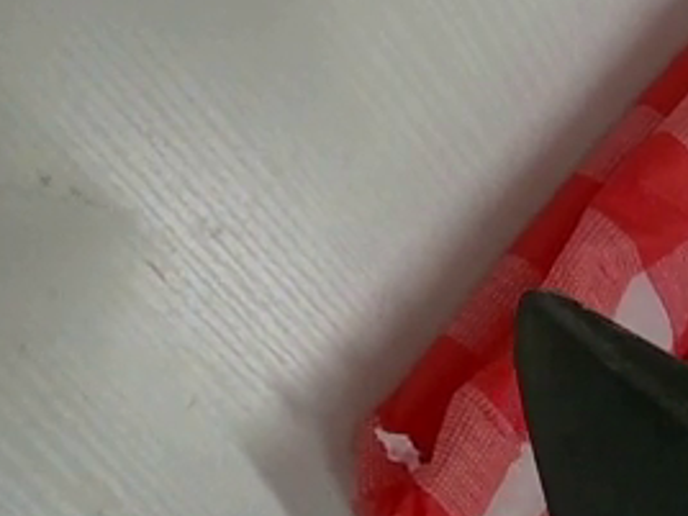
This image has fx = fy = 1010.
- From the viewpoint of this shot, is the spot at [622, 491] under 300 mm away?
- Yes
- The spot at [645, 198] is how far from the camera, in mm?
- 249 mm, roughly.
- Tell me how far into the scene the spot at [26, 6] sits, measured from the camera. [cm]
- Depth: 19.7 cm.
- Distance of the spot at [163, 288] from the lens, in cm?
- I'd say 22.0 cm.
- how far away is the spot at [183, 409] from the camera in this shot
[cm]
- The spot at [183, 409] sits about 22.6 cm away.
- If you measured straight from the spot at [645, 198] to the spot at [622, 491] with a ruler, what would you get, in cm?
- 14.9 cm or so.
